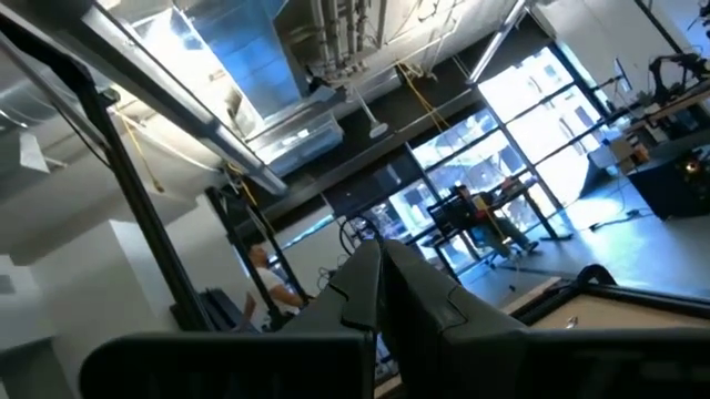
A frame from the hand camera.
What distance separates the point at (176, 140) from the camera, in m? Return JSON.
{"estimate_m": 3.69}
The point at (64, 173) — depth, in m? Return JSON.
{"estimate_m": 3.07}
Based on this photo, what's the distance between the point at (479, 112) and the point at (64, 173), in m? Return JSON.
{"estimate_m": 4.92}
